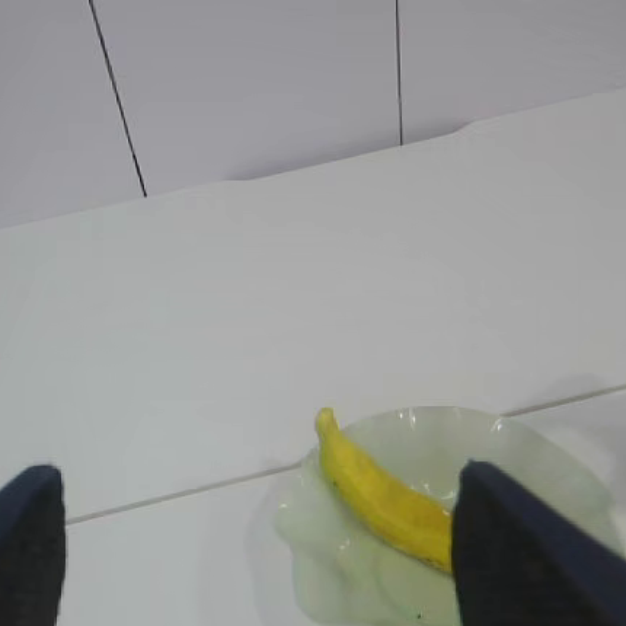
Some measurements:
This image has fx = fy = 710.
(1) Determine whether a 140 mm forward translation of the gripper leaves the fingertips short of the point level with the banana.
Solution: yes
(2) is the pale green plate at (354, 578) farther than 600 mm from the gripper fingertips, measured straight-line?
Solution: no
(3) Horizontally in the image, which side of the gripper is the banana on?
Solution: right
